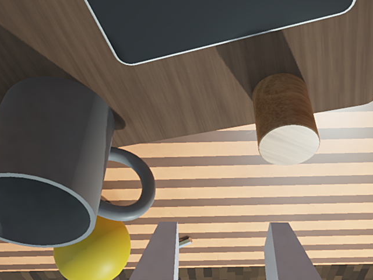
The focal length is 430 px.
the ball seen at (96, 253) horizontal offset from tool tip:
Left 97 millimeters.
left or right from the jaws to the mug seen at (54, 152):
Left.
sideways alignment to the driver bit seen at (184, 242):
Left 30 millimeters.
